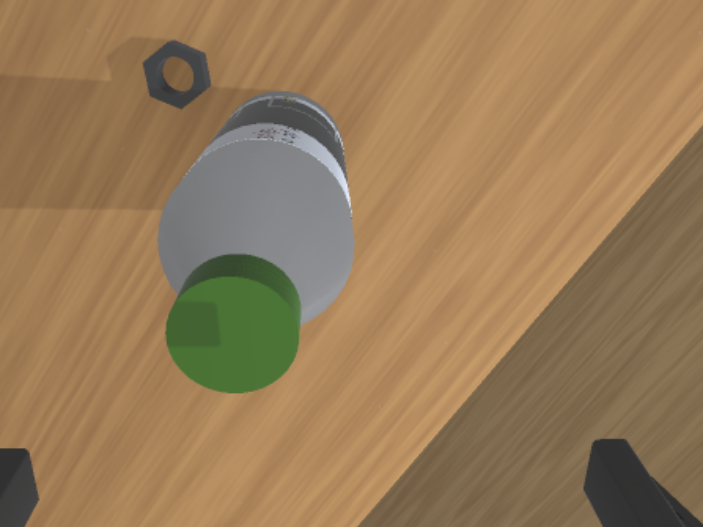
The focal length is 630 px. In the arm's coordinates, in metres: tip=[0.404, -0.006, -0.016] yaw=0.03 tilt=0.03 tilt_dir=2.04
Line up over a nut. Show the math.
Nut: pixel (159, 82)
Going straight down, the gripper lands at: (320, 273)
Error right in the picture ≈ -0.073 m
Error up in the picture ≈ 0.034 m
Picture right, in the arm's axes = (cos(yaw), sin(yaw)) = (cos(0.03), sin(0.03)) = (1.000, 0.030)
Picture up, in the arm's axes = (-sin(yaw), cos(yaw)) = (-0.030, 1.000)
Move = error right * picture right + error up * picture up = -0.073 * (1.000, 0.030) + 0.034 * (-0.030, 1.000) = (-0.074, 0.032) m
New position = tip + move = (0.404, -0.006) + (-0.074, 0.032) = (0.330, 0.026) m
Length of the move = sqrt((-0.074)^2 + 0.032^2) = 0.081 m
Already lined up (within 0.02 m)? 0.081 >= 0.02, so no
